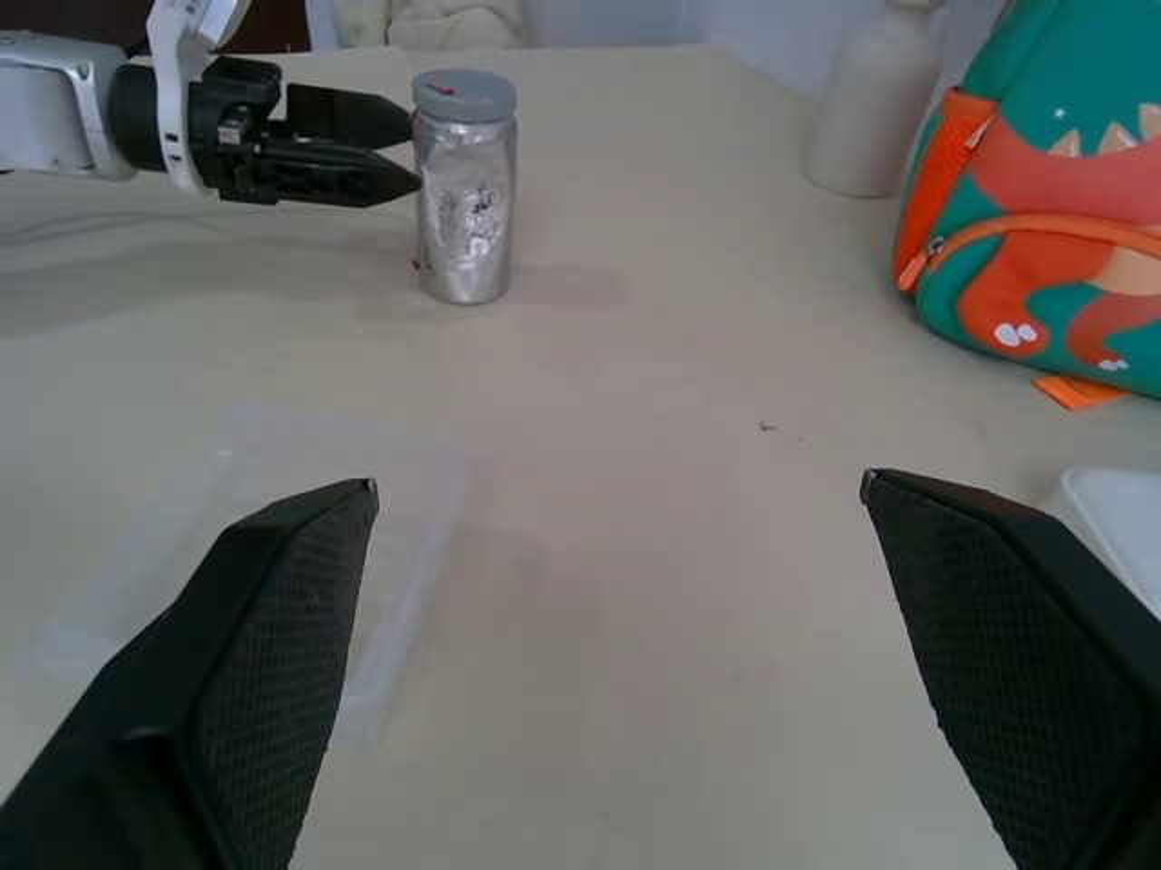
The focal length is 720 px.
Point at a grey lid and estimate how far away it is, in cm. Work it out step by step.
Pixel: (458, 95)
Opposite edges: (414, 96), (516, 96)
Apparent size = 516 − 414 = 102 px
True size ≈ 4.7 cm
Distance from the camera = focal length × true size / apparent size = 720 × 4.7 / 102 = 33.2 cm
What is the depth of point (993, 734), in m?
0.073
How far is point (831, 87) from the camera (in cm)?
55.3
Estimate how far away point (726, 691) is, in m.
0.225
